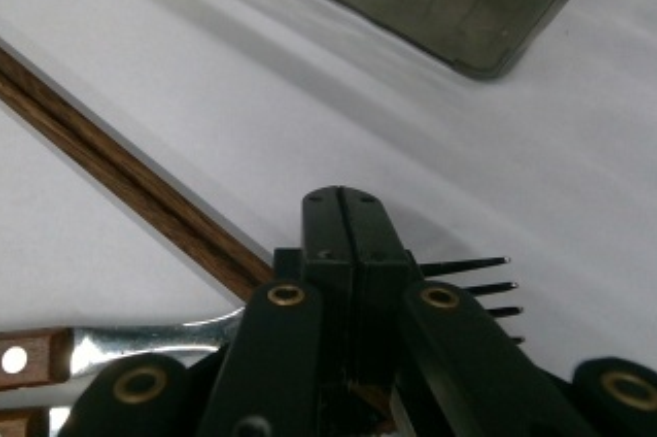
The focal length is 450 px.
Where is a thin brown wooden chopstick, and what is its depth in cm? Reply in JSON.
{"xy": [217, 252], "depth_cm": 11.8}
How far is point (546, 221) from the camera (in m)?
0.115
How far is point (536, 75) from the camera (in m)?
0.128
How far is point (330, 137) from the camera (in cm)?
12.6
